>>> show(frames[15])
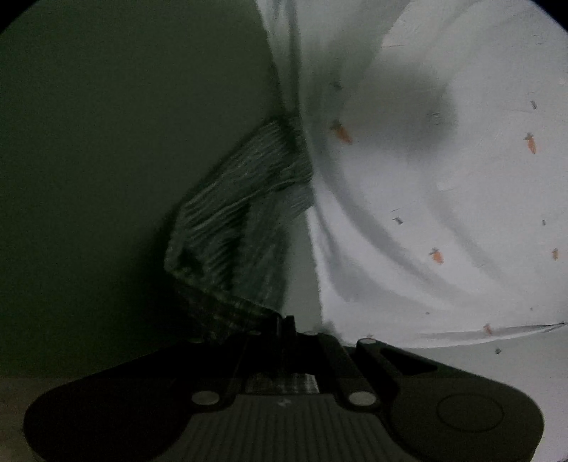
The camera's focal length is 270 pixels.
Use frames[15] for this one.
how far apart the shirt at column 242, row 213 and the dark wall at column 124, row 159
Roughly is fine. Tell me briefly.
Around 7 inches, point to point.
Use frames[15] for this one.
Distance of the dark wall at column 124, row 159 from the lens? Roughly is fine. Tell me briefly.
About 8 inches from the camera.
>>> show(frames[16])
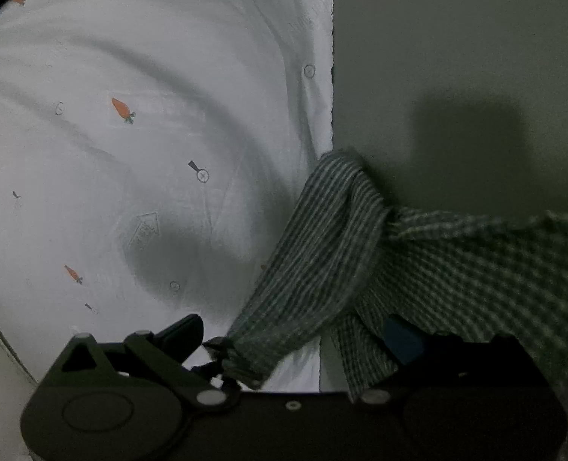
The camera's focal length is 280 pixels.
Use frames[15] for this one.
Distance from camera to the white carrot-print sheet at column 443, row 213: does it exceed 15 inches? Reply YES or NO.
YES.
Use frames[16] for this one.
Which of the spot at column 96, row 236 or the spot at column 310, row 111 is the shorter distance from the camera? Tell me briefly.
It's the spot at column 310, row 111.
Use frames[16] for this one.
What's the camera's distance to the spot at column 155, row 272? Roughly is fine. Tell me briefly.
25 inches from the camera.
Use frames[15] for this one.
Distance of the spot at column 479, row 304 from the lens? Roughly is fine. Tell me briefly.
It's roughly 32 inches from the lens.
